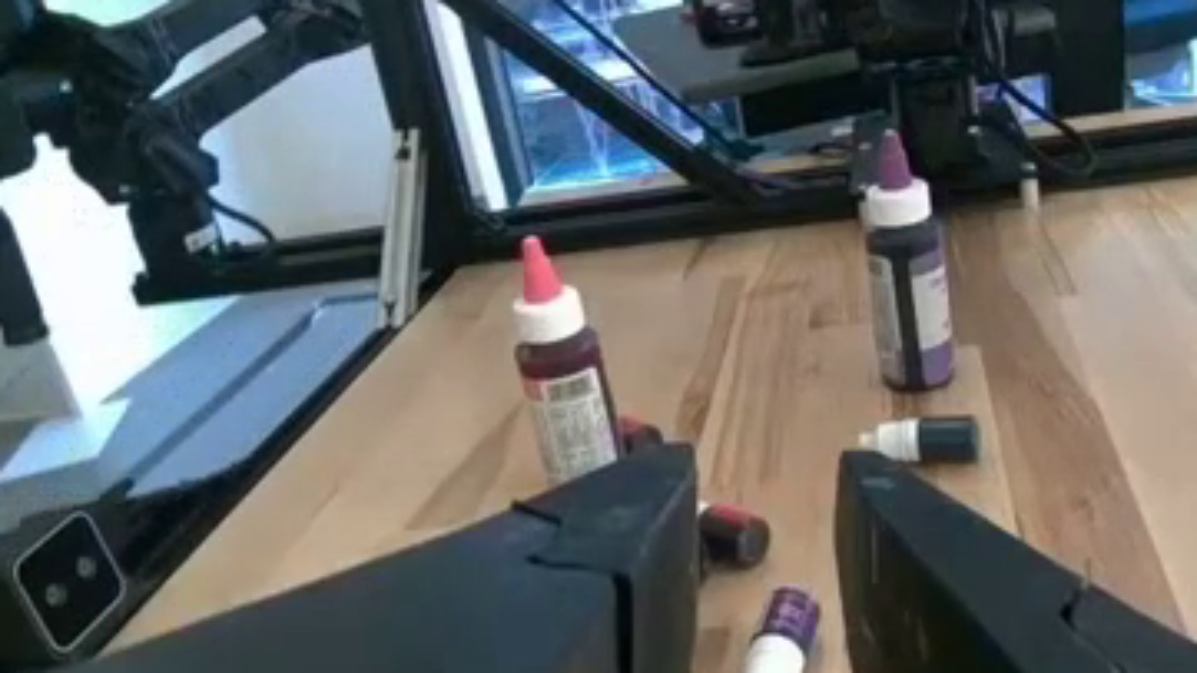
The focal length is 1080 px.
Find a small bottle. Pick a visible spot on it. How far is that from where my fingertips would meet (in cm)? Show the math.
Where the fingertips would meet: at (785, 495), depth ≈ 10.9 cm
Small bottle: at (558, 339), depth ≈ 42.3 cm
Forward = object depth - fingertip depth = 42.3 - 10.9 = 31.4 cm
Right of the fingertips ≈ -5.8 cm
Down from the fingertips ≈ -0.8 cm
Straight-line distance = sqrt(forward^2 + right^2 + down^2) = sqrt(31.4^2 + (-5.8)^2 + (-0.8)^2) = 31.9 cm
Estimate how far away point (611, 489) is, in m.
0.10
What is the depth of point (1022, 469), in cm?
42.4
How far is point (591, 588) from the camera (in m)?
0.07
